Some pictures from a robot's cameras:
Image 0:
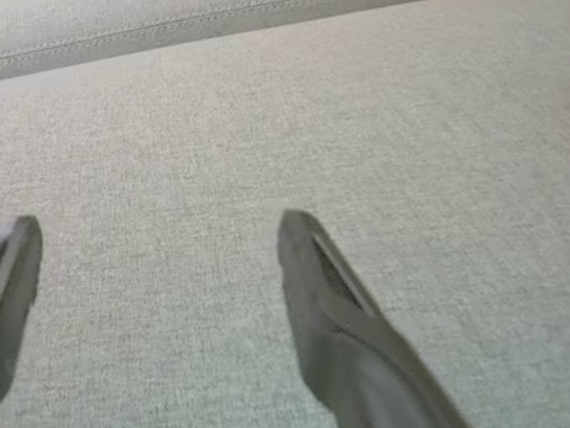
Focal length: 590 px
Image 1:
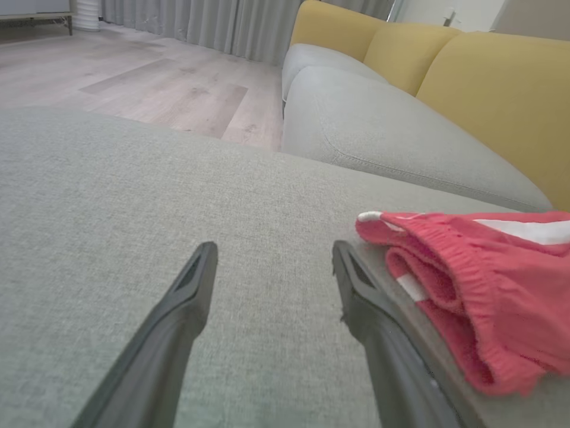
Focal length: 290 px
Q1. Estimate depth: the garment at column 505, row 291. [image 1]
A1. 14.6 cm

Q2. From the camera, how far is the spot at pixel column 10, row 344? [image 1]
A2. 11.1 cm

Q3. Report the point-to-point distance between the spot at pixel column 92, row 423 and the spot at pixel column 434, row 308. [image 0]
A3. 10.8 cm

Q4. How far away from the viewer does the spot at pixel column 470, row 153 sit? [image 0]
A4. 25.4 cm

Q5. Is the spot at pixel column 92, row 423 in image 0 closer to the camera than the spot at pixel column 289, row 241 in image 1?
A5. Yes

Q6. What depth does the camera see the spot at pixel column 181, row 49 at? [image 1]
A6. 282.1 cm

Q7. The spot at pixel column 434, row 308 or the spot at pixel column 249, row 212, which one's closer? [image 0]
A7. The spot at pixel column 434, row 308

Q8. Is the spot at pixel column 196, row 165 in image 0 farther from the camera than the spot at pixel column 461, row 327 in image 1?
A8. Yes

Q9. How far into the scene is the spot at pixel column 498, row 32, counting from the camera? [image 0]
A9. 35.3 cm

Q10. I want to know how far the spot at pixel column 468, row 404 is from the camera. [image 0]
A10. 17.1 cm

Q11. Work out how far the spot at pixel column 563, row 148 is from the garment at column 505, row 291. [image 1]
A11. 79.7 cm

